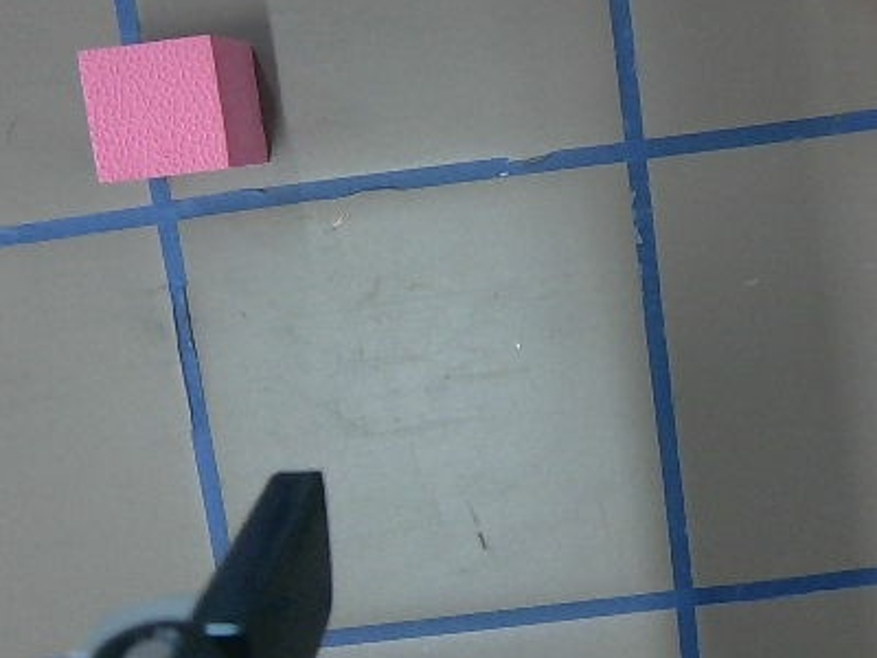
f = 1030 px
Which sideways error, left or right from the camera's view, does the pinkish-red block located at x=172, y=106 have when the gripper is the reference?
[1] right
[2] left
2
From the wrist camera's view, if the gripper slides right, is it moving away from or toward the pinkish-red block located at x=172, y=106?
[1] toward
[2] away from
2
